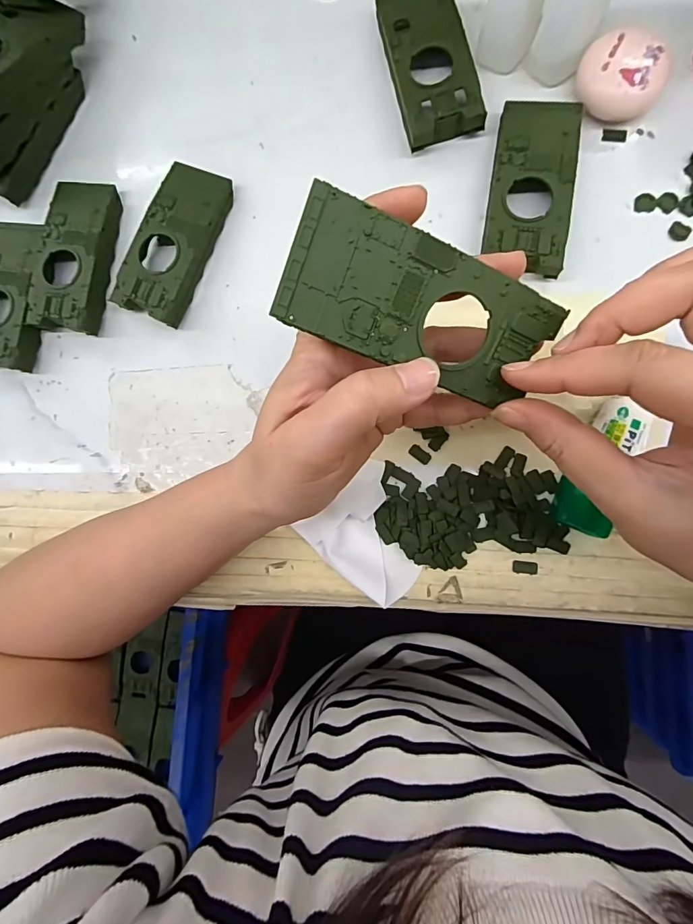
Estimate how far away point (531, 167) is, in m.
0.247
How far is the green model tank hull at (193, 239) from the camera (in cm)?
28.9
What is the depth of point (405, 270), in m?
0.148
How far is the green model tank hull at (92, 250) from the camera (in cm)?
29.9
